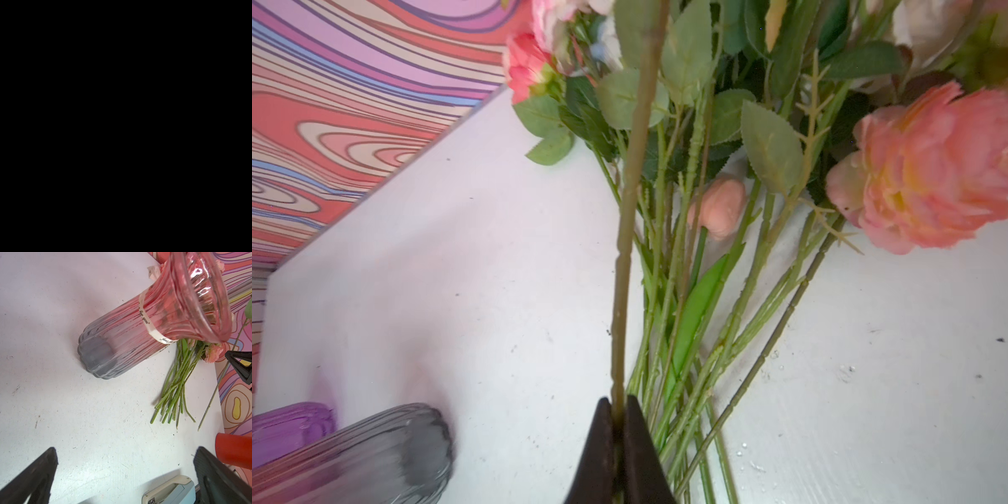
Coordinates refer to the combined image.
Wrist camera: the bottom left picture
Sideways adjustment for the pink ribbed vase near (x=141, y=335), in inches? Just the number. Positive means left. -0.8
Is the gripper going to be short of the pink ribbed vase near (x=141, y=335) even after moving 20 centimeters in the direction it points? No.
